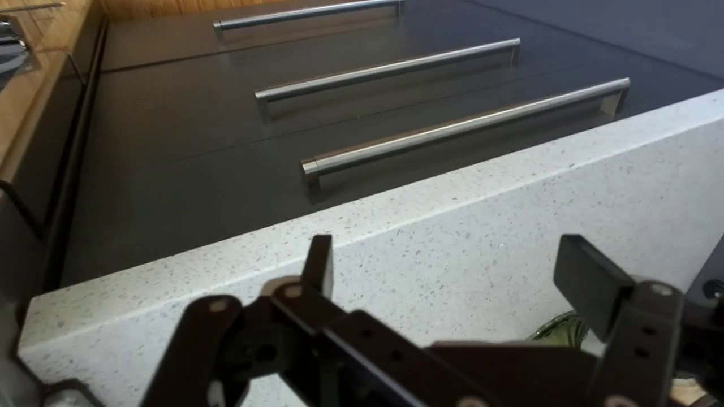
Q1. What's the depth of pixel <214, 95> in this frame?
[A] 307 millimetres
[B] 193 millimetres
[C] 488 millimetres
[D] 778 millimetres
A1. [C] 488 millimetres

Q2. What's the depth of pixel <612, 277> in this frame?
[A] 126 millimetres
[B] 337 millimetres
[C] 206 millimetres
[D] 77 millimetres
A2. [A] 126 millimetres

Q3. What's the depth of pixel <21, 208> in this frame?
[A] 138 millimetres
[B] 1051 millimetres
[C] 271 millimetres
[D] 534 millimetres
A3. [C] 271 millimetres

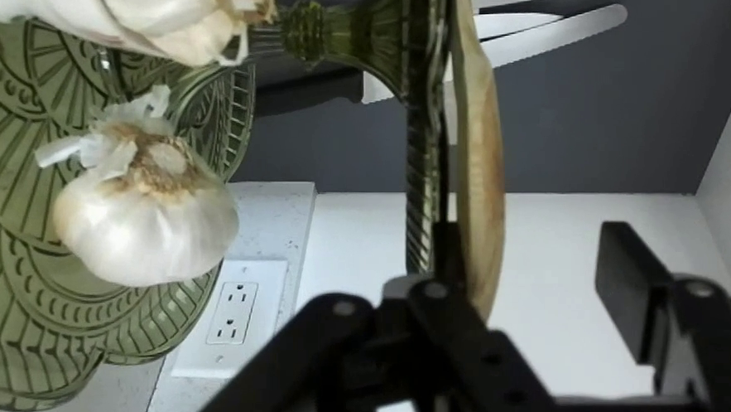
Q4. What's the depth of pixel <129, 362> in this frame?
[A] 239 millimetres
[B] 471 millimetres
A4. [A] 239 millimetres

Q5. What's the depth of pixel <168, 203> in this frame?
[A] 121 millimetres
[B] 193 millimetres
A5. [B] 193 millimetres

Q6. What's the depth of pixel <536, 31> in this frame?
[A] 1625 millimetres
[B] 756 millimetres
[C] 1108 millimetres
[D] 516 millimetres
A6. [D] 516 millimetres

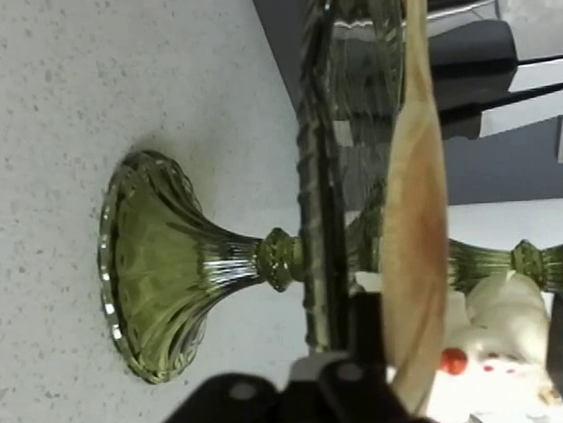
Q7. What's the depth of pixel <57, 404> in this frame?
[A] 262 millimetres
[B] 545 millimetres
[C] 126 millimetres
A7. [A] 262 millimetres

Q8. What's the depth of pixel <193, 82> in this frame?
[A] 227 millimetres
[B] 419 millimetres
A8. [B] 419 millimetres

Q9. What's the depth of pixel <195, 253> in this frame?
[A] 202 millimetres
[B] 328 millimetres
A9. [B] 328 millimetres

